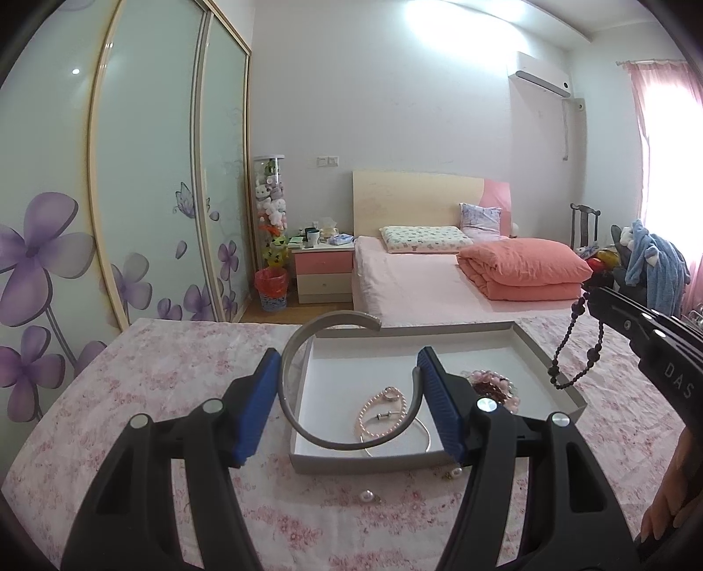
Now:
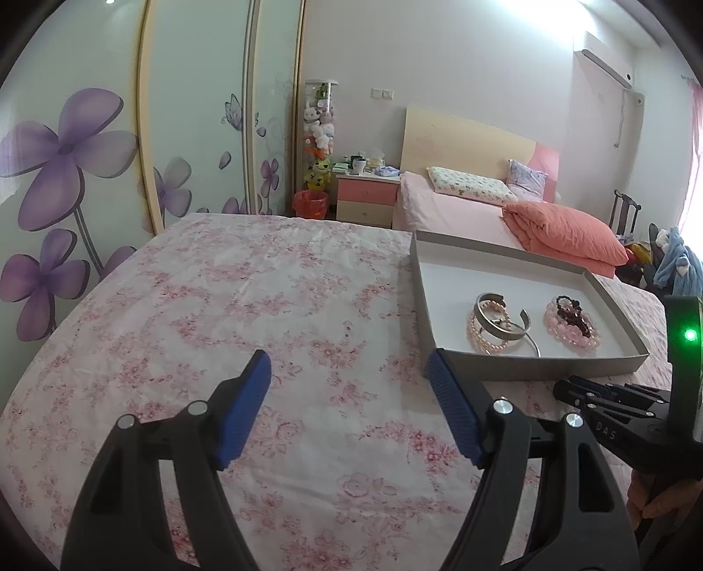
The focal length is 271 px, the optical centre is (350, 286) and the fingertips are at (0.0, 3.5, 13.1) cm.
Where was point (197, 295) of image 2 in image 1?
[138, 402]
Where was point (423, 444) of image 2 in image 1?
[288, 526]
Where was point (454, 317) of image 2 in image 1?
[342, 414]
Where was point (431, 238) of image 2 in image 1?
[334, 334]
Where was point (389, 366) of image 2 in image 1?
[269, 463]
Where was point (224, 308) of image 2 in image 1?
[156, 413]
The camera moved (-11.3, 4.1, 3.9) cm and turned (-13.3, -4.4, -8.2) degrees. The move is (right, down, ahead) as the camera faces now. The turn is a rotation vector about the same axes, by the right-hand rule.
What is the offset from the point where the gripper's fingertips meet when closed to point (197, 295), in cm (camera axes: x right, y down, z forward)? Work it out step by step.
In image 1: (138, 402)
Lens distortion: too large to triangulate
Depth by eye ≈ 25.9 cm
Right of the camera ≈ -16.6 cm
Down from the camera ≈ 1.0 cm
From the fingertips = (right, down, depth) - fingertips = (-16.6, 1.0, 25.9) - (0.0, 3.5, 13.1) = (-16.6, -2.5, 12.8) cm
If I closed now, would that point be between the fingertips? no
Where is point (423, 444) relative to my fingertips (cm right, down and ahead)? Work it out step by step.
In image 1: (288, 526)
Lens distortion: too large to triangulate
Depth by eye ≈ 15.7 cm
Right of the camera ≈ 5.0 cm
Down from the camera ≈ 10.8 cm
From the fingertips = (right, down, depth) - fingertips = (5.0, 10.8, 15.7) - (0.0, 3.5, 13.1) = (5.0, 7.3, 2.6) cm
If I closed now, would that point be between the fingertips? no
